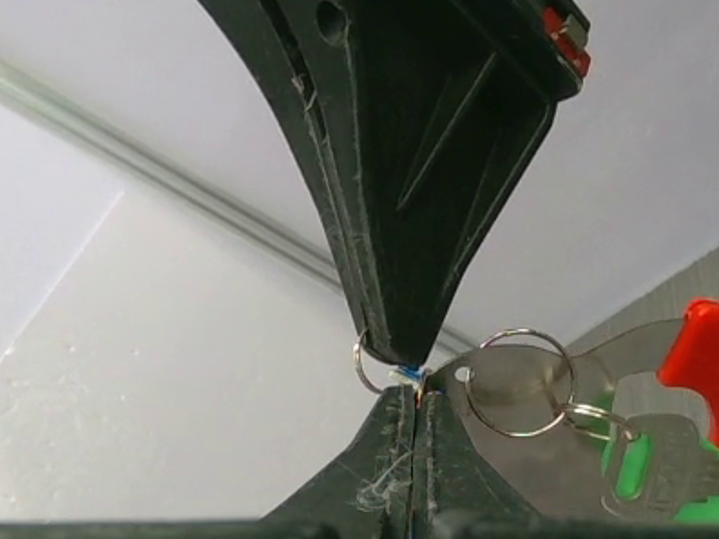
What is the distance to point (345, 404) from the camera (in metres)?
0.89

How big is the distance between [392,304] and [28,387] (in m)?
0.66

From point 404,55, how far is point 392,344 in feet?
0.23

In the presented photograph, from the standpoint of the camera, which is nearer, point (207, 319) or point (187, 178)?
point (207, 319)

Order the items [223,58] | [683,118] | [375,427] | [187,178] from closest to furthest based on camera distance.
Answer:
[375,427]
[683,118]
[223,58]
[187,178]

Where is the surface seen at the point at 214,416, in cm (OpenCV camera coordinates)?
(-16.1, 16.6, 80.0)

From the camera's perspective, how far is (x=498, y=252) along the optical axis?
90.1 cm

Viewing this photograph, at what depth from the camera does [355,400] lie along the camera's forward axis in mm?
902

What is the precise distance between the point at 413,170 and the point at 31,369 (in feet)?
2.20

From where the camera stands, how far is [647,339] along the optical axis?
136mm

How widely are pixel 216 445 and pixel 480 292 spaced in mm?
401

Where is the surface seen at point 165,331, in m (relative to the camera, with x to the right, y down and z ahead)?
(-0.219, 0.072, 0.827)

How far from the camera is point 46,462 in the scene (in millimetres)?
693

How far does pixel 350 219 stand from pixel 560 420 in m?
0.07

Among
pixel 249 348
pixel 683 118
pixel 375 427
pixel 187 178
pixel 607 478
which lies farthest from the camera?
pixel 187 178

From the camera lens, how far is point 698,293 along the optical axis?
0.73 meters

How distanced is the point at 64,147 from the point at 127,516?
1.485 ft

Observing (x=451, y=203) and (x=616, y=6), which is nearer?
(x=451, y=203)

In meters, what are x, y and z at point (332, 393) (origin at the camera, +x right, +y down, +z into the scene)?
(-0.033, 0.157, 0.892)

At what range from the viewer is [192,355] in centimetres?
82.7

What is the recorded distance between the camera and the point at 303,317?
3.059 feet

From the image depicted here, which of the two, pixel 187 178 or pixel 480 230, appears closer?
pixel 480 230

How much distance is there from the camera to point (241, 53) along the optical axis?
0.18m
